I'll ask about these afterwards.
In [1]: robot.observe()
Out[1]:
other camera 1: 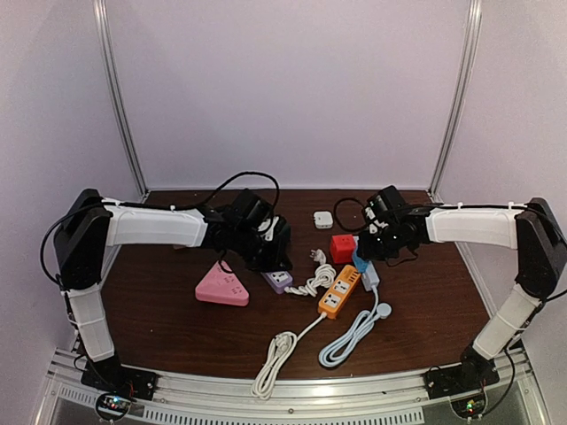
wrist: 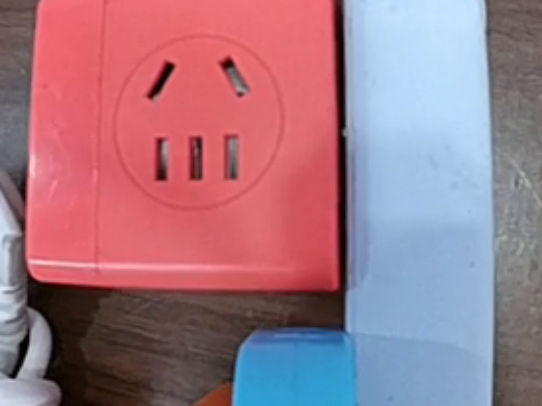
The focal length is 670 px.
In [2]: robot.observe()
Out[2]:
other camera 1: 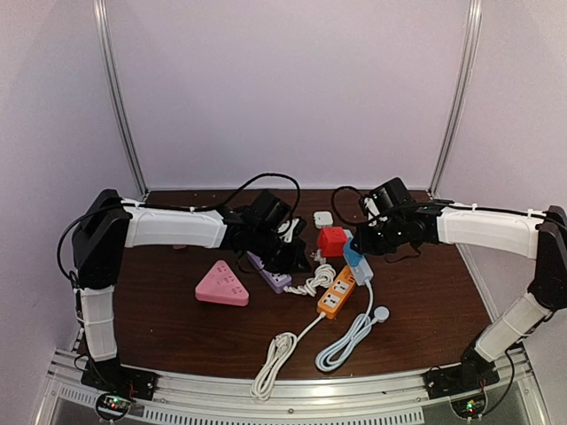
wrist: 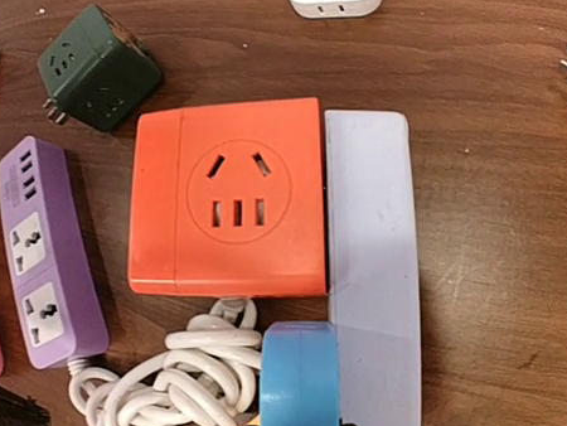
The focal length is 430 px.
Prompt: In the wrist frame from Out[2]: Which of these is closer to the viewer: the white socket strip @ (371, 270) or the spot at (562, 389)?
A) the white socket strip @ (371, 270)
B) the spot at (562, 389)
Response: A

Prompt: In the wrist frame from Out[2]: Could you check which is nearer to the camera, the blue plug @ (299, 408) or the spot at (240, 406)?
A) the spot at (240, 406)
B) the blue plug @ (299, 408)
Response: B

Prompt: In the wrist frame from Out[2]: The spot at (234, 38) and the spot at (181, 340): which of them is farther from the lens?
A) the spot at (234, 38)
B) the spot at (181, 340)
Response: A

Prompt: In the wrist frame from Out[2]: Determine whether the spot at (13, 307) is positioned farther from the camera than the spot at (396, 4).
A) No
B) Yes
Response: B

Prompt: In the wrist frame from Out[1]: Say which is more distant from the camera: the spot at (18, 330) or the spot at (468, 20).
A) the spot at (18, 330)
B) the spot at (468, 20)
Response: A

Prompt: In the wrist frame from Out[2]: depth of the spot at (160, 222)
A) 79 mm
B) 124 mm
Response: B

